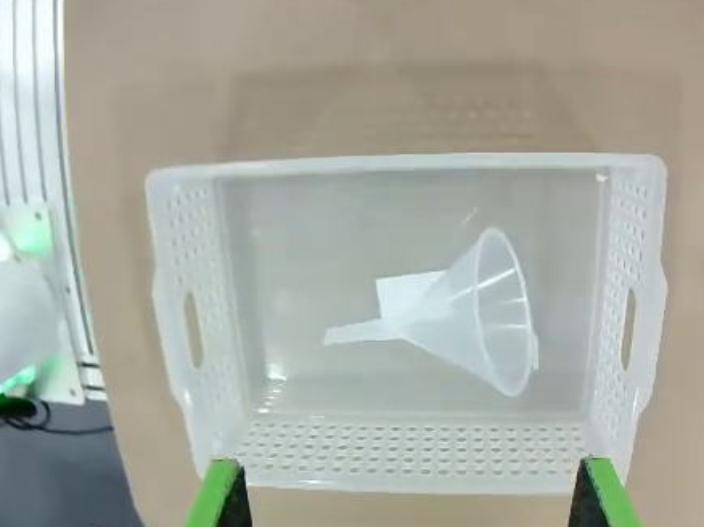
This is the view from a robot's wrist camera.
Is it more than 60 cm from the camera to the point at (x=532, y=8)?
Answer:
nope
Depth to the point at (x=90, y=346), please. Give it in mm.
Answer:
604 mm
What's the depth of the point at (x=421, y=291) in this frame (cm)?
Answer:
39.1 cm
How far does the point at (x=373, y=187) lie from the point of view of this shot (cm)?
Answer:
37.8 cm
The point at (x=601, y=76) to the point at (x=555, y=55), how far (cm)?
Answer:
3.3 cm
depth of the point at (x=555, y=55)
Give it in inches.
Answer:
13.2 in
